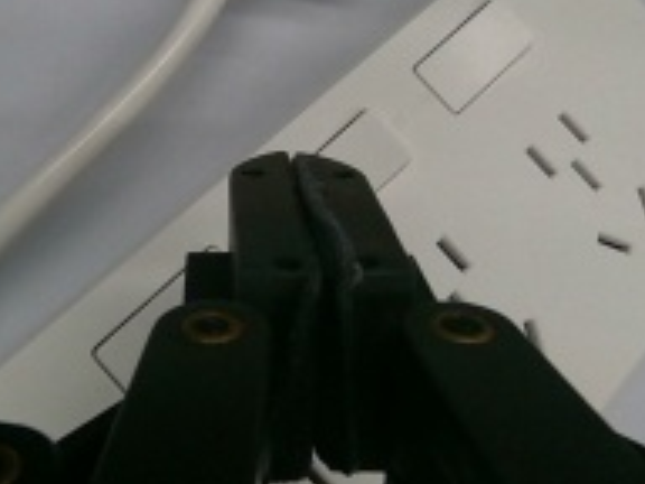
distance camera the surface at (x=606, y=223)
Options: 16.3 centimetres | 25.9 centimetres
16.3 centimetres
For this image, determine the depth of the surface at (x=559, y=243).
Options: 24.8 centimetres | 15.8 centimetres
15.8 centimetres
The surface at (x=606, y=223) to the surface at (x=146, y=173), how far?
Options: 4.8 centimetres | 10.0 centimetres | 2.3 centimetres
10.0 centimetres
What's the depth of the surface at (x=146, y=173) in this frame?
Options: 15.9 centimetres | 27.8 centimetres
15.9 centimetres
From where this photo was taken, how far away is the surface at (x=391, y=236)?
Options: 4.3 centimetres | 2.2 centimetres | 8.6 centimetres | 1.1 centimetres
8.6 centimetres
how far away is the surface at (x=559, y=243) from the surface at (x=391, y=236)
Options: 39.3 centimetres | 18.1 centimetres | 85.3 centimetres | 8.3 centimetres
8.3 centimetres
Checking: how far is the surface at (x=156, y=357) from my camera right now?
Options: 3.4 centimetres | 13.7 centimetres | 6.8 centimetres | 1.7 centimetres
6.8 centimetres
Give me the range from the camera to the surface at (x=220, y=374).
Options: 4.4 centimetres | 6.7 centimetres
6.7 centimetres
